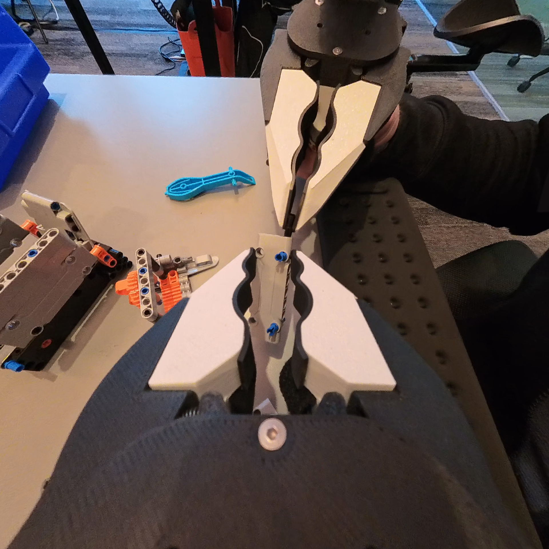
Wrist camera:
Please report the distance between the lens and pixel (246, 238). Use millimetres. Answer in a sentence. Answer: The distance from the camera to pixel (246, 238) comes out to 235 mm.
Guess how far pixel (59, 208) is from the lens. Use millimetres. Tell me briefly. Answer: Pixel (59, 208) appears at a camera distance of 164 mm.
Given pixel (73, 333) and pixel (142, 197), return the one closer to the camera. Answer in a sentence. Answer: In the depth comparison of pixel (73, 333) and pixel (142, 197), the closer one is pixel (73, 333).
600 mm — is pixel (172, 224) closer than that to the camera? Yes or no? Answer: yes
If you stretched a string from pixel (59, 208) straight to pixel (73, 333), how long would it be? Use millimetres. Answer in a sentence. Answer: The vector from pixel (59, 208) to pixel (73, 333) has a length of 100 mm.
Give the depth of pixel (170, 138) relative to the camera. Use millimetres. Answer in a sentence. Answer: From the look of it, pixel (170, 138) is 296 mm from the camera.
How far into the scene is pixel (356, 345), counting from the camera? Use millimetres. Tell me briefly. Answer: The z-distance from the camera to pixel (356, 345) is 73 mm.
